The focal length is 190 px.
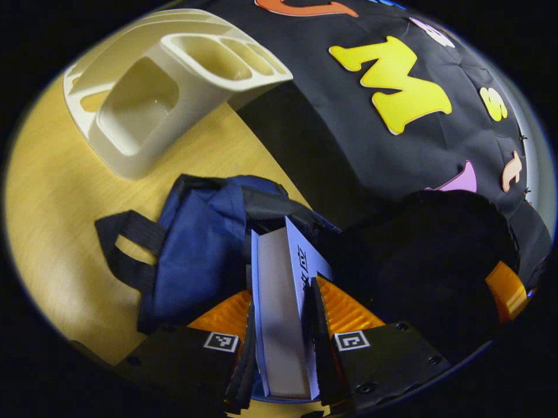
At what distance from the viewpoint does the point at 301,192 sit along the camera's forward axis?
0.560m

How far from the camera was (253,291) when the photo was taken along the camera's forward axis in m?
0.110

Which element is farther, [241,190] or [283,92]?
[283,92]

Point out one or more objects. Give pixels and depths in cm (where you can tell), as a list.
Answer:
- blue schoolbag (203,244): 15.6 cm
- cream plastic bookshelf (150,110)

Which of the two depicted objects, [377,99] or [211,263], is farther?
[377,99]

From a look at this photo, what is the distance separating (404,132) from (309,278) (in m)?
0.512

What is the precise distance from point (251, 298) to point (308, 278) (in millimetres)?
49

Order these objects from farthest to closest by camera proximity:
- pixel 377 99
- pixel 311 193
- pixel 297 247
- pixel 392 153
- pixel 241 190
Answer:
pixel 311 193 > pixel 392 153 > pixel 377 99 > pixel 241 190 > pixel 297 247

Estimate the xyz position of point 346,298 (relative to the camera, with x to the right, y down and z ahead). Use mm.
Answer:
(44, 68, 103)

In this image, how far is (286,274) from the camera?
0.115m

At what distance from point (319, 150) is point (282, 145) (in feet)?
0.333

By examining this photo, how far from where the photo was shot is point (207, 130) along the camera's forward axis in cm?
28.4

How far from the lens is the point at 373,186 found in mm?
488

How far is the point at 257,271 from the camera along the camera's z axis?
126 mm

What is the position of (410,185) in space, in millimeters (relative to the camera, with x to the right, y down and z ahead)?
(396, -84, 452)

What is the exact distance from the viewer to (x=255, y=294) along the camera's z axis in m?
0.110

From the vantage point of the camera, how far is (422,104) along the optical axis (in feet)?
1.053

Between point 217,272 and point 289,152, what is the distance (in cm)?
41.6
